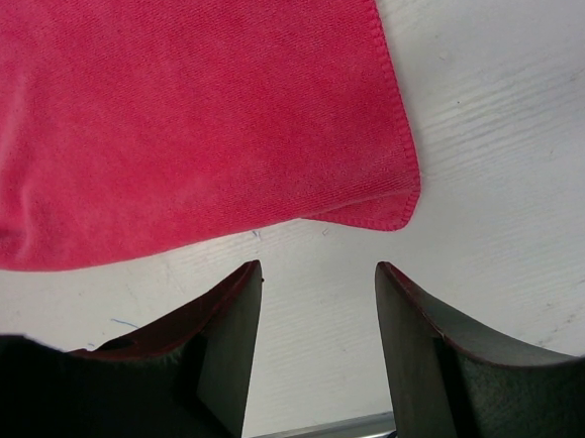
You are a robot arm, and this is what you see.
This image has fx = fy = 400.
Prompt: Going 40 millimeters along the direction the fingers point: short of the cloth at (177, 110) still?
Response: yes

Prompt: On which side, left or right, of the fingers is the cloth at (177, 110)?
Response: left

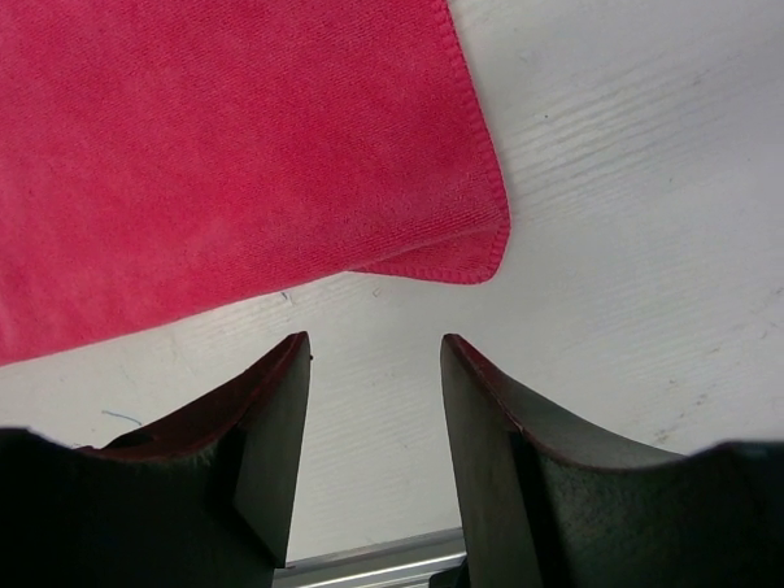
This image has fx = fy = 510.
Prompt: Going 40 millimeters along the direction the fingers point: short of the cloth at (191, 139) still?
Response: yes

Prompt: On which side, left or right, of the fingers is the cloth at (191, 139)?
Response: left

